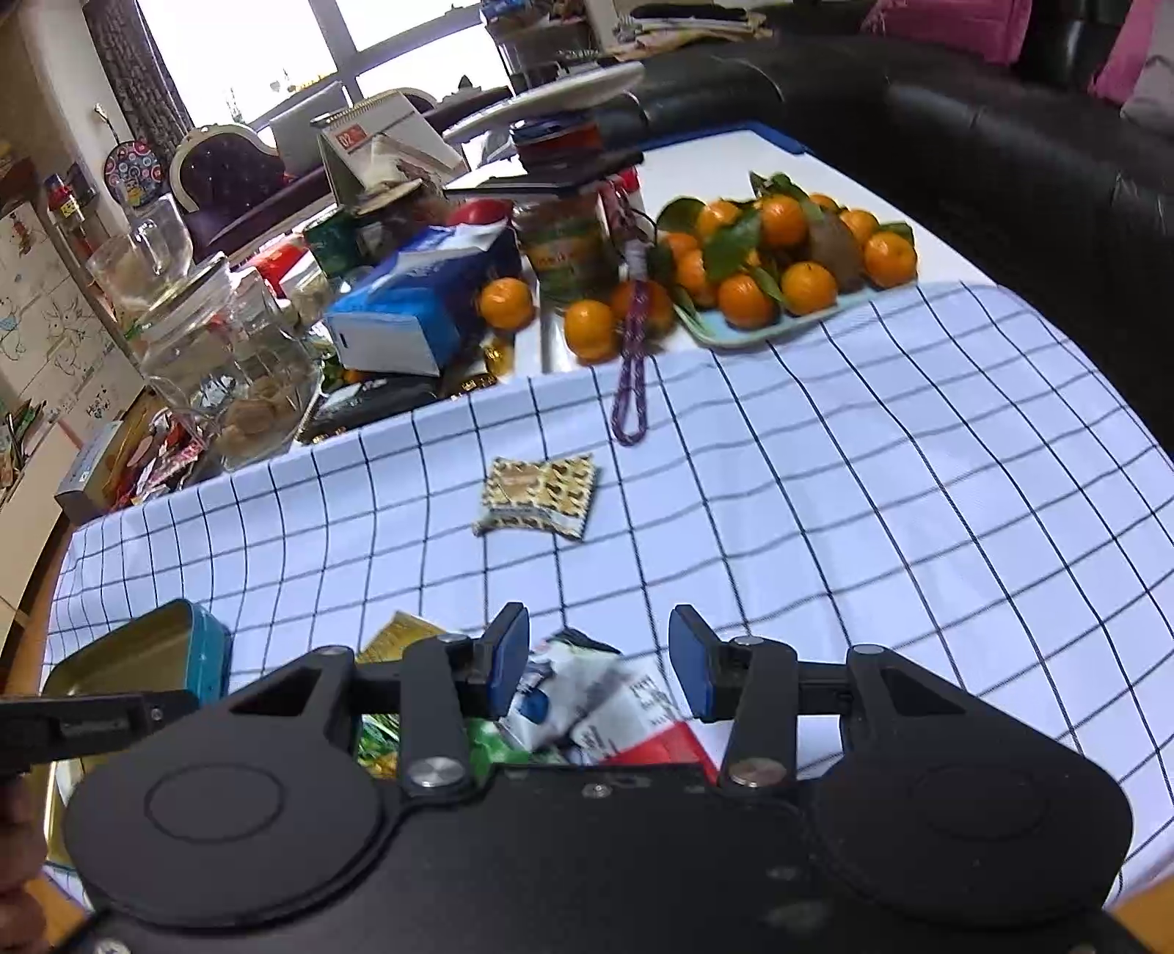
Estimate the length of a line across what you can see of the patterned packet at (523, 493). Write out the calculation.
True span ≈ 6.4 cm
Edge pixels: (483, 491), (593, 498)
Apparent span = √((593 - 483)² + (498 - 491)²) = 110 px
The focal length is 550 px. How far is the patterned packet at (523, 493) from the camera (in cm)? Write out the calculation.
Distance from the camera = focal length × true span / apparent span = 550 × 6.4 / 110 = 32.0 cm
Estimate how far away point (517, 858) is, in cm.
4.4
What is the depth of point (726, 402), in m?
0.328
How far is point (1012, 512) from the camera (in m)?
0.222
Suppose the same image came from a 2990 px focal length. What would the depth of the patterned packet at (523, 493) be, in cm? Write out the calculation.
Distance from the camera = focal length × true span / apparent span = 2990 × 6.4 / 110 = 174.0 cm
